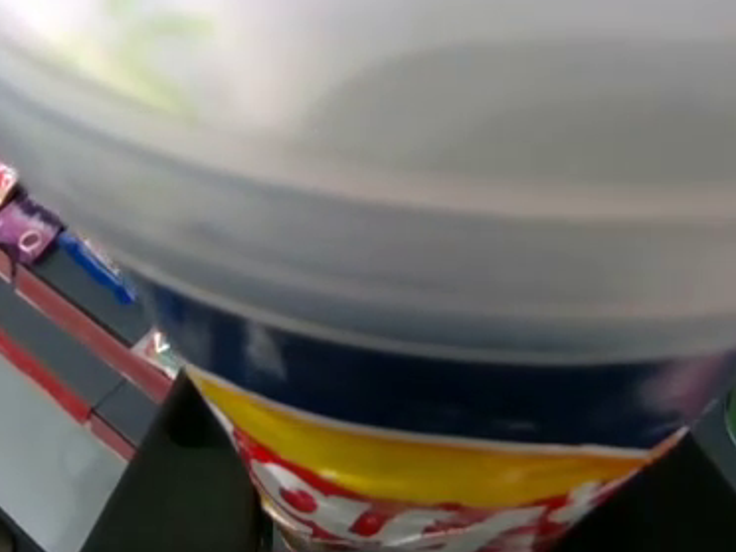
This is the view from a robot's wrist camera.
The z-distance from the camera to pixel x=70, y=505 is 1116 mm.
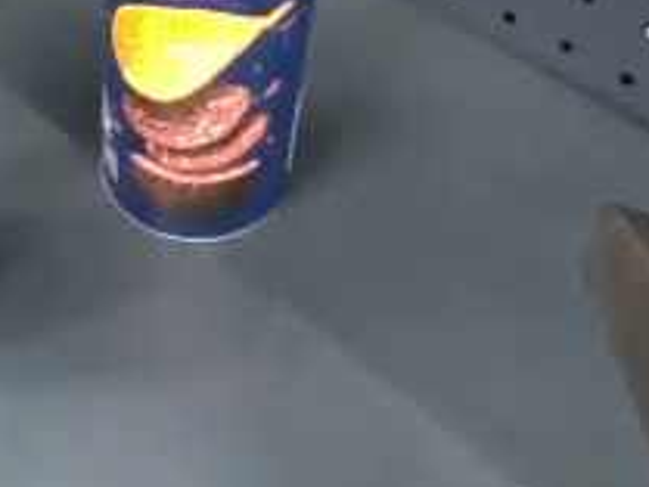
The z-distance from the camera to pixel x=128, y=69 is 282 mm.
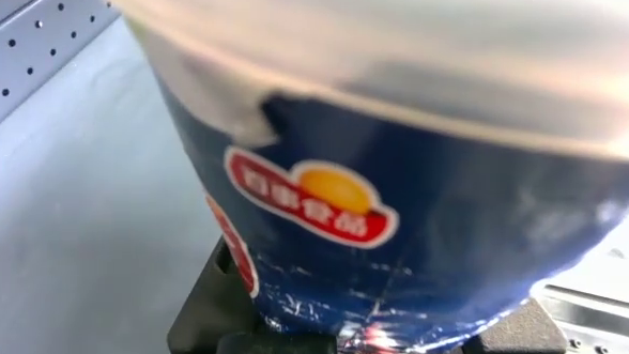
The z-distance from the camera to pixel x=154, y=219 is 220 mm.
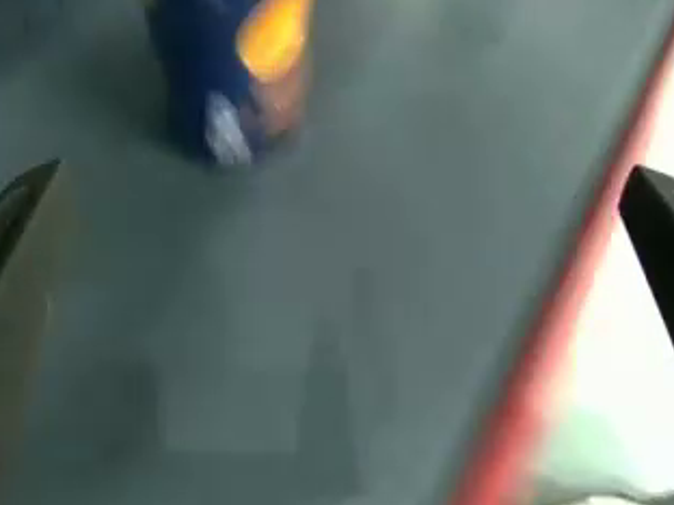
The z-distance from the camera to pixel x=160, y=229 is 307 mm.
